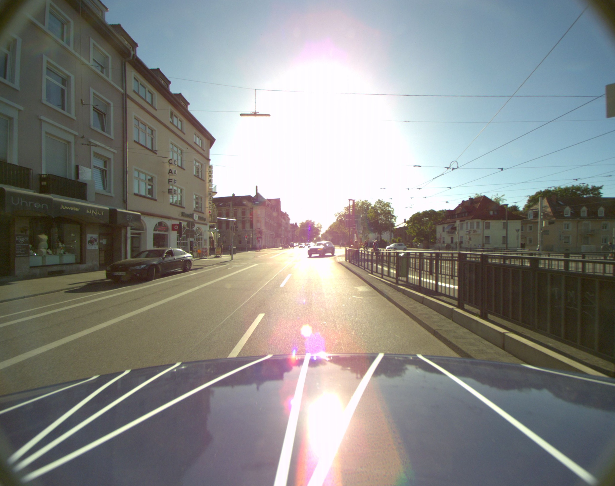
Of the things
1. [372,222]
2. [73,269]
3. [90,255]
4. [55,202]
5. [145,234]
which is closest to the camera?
[55,202]

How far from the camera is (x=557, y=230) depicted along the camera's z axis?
50.1 m

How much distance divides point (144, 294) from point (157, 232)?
15239mm

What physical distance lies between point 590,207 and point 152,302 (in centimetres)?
8624

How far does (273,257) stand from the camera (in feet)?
79.4

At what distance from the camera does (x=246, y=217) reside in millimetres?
56036

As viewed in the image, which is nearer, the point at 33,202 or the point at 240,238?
the point at 33,202

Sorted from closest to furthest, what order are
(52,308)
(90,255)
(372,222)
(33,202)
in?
(52,308) < (33,202) < (90,255) < (372,222)

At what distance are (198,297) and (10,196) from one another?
8280mm

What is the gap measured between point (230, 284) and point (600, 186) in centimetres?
10635

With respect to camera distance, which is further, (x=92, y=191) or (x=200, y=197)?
(x=200, y=197)

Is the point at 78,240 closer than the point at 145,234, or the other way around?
the point at 78,240

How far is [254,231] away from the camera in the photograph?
55635 millimetres

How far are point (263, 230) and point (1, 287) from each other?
4876 centimetres

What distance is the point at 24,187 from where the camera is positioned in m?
9.18

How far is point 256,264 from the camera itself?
16.7 metres

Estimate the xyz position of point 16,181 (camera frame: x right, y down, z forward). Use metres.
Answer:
(-12.04, -2.64, 8.91)

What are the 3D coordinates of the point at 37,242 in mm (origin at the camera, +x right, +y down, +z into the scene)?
(-13319, -154, 10617)

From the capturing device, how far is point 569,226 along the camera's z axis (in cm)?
5000

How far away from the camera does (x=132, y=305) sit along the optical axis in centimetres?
634

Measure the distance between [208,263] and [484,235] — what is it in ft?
194

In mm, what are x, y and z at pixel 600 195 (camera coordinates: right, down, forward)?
(86864, -14782, 64314)

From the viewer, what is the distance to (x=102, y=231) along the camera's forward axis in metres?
14.5
